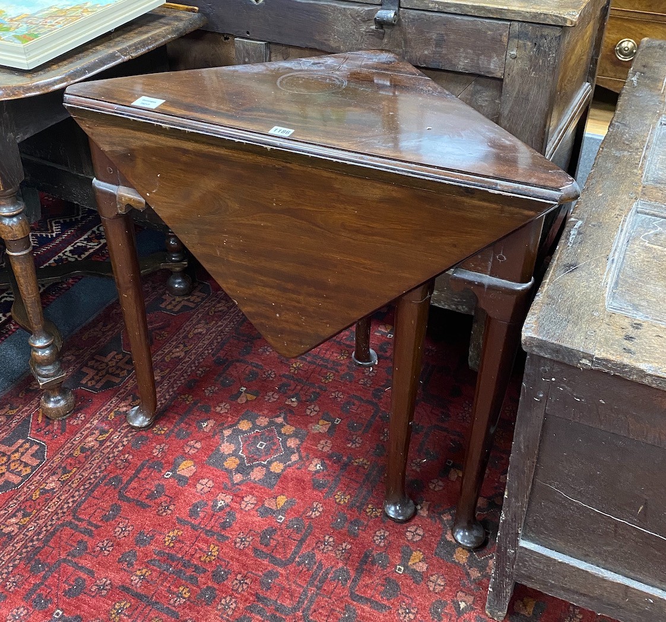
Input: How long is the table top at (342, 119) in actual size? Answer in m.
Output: 0.90 meters
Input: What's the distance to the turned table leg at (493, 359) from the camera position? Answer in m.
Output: 1.92 meters
